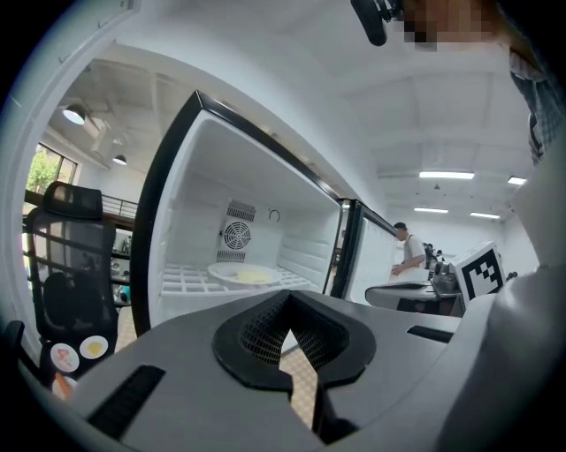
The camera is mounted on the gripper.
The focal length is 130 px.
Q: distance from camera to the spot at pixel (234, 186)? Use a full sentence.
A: In this image, the depth of the spot at pixel (234, 186) is roughly 13.9 inches.
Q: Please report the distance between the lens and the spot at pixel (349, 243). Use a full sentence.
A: The spot at pixel (349, 243) lies at roughly 13.3 inches from the camera.
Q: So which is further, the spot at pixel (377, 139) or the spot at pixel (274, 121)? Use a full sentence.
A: Of the two, the spot at pixel (377, 139) and the spot at pixel (274, 121), the farther is the spot at pixel (377, 139).
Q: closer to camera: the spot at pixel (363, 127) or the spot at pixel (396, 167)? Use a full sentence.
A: Measured from the camera, the closer of the spot at pixel (363, 127) and the spot at pixel (396, 167) is the spot at pixel (363, 127).
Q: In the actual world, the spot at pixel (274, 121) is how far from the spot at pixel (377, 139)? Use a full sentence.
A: The spot at pixel (274, 121) and the spot at pixel (377, 139) sit about 107.9 inches from each other.
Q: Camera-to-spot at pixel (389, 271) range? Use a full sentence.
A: Judging by eye, the spot at pixel (389, 271) is 19.4 inches from the camera.
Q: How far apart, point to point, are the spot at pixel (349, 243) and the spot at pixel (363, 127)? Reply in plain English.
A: Straight-line distance, the spot at pixel (349, 243) to the spot at pixel (363, 127): 130.0 inches.
